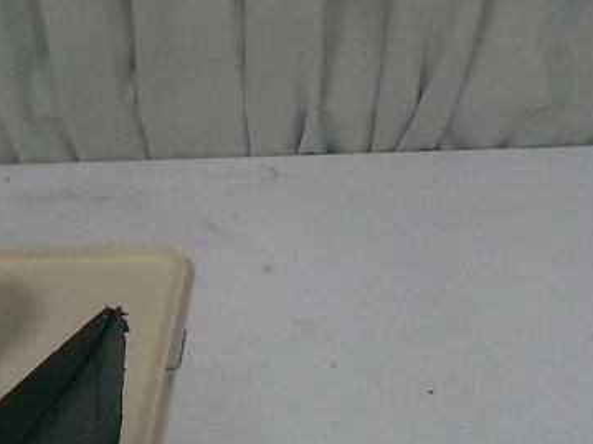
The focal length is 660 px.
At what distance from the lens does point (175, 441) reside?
399 mm

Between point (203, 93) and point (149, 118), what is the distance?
59 millimetres

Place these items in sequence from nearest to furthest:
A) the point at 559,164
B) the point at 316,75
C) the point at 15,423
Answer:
1. the point at 15,423
2. the point at 316,75
3. the point at 559,164

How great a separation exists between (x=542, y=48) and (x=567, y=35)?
0.024 meters

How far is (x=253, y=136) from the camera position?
645 millimetres

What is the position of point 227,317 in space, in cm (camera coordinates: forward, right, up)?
(48.2, -4.9, -6.8)

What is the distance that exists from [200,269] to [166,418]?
5.51 inches

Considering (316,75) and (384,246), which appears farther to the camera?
(316,75)

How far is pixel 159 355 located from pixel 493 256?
10.55 inches

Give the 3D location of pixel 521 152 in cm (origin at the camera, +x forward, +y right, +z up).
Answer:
(65.8, 22.8, 7.1)

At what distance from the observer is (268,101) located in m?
0.610

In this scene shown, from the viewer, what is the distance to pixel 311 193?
0.609 m

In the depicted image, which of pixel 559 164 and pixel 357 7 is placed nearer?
pixel 357 7

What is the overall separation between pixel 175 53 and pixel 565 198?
14.75 inches

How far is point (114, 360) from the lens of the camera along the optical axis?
101 mm

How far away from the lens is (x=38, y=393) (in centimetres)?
8.4

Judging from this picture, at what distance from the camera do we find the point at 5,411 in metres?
0.082

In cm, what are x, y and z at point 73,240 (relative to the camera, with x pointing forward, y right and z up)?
(56.5, -18.8, -1.5)

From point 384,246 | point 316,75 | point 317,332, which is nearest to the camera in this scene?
point 317,332

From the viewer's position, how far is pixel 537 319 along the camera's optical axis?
18.49 inches

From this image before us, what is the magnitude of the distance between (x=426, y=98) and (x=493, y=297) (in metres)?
0.208

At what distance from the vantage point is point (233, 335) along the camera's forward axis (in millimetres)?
468

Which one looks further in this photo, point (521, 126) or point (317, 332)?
point (521, 126)
